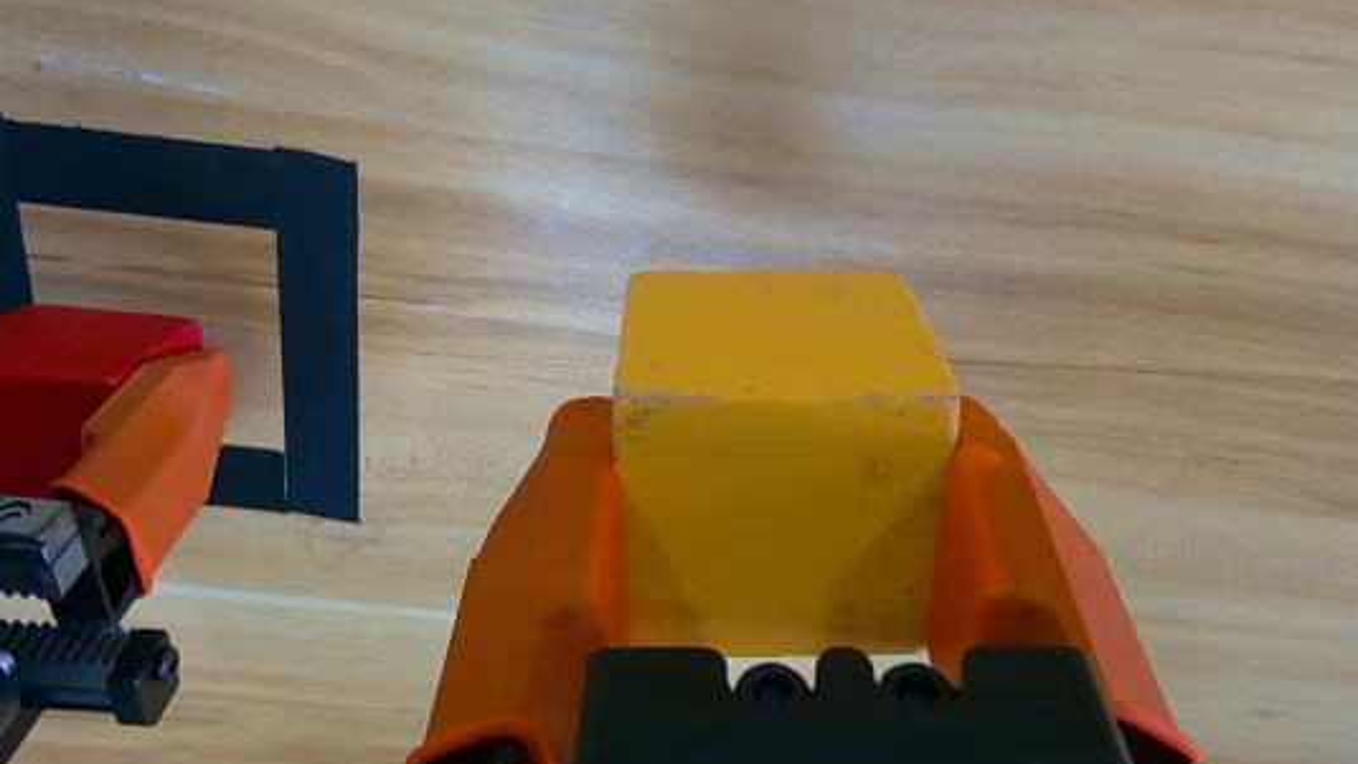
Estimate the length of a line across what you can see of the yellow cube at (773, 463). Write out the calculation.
True span ≈ 4.0 cm
Edge pixels: (618, 463), (945, 463)
Span in pixels = 945 - 618 = 327 px
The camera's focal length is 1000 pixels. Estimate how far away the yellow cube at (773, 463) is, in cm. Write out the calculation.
Distance = focal length × true span / span in pixels = 1000 × 4.0 / 327 = 12.2 cm
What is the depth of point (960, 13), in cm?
22.7
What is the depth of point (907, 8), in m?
0.227
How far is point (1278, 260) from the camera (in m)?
0.254
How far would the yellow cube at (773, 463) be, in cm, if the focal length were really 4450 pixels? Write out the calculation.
Distance = focal length × true span / span in pixels = 4450 × 4.0 / 327 = 54.4 cm
